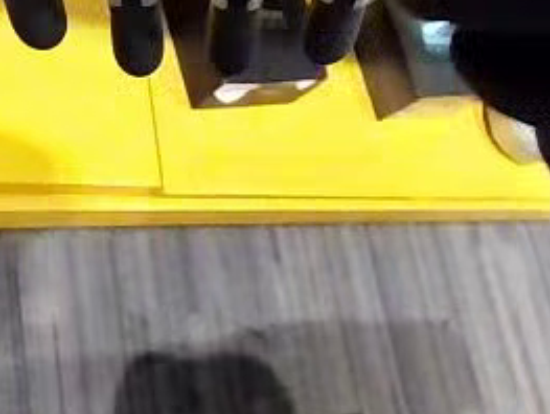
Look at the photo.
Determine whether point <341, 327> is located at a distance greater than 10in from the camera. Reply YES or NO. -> YES
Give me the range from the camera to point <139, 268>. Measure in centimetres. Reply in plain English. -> The distance from the camera to point <139, 268> is 64.7cm.
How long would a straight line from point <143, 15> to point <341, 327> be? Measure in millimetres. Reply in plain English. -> The straight-line distance between point <143, 15> and point <341, 327> is 636mm.
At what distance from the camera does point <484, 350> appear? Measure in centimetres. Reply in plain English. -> The camera sees point <484, 350> at a depth of 87.7cm.
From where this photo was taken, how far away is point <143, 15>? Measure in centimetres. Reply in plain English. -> The distance from the camera to point <143, 15> is 16.7cm.
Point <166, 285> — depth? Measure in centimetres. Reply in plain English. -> The distance from the camera to point <166, 285> is 65.8cm.
